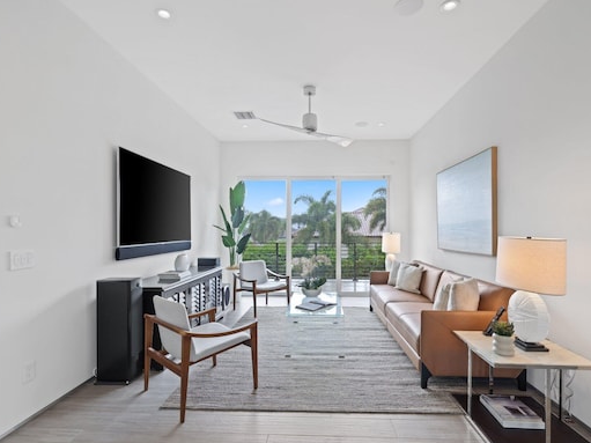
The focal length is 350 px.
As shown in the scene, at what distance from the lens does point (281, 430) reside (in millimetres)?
2274

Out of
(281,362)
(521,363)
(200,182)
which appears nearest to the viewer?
(521,363)

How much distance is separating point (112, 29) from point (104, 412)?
293 cm

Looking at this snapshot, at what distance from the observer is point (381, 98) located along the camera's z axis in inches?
172

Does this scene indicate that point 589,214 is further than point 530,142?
No

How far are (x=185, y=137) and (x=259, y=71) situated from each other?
183cm

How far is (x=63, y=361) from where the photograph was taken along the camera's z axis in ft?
8.60

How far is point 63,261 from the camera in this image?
263 centimetres

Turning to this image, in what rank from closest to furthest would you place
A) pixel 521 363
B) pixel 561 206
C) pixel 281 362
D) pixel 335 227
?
pixel 521 363 < pixel 561 206 < pixel 281 362 < pixel 335 227

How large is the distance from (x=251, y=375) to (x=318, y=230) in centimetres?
377

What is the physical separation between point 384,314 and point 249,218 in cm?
303

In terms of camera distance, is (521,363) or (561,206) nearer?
(521,363)

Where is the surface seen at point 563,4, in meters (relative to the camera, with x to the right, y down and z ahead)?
(1.81, -1.47, 2.36)

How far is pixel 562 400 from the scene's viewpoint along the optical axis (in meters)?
2.44

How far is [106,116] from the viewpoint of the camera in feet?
10.4

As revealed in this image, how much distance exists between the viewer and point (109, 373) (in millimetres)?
2901

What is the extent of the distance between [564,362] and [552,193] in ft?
3.90

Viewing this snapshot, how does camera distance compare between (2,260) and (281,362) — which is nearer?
(2,260)

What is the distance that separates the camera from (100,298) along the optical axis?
9.55 feet

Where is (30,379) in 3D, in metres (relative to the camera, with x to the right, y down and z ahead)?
(-1.73, 1.03, 2.33)

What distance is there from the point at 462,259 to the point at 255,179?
12.8 ft

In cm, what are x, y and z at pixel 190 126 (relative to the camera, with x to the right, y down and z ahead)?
(-152, -138, 512)

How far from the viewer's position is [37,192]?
94.3 inches
